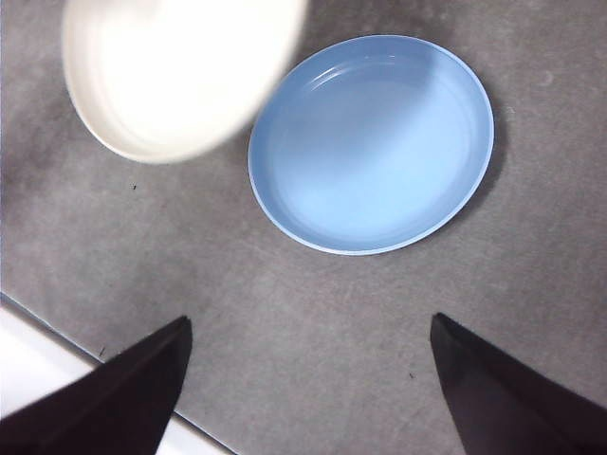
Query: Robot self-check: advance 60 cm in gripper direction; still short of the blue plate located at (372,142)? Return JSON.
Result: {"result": false}
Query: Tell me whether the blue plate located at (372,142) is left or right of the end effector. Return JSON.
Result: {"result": "right"}
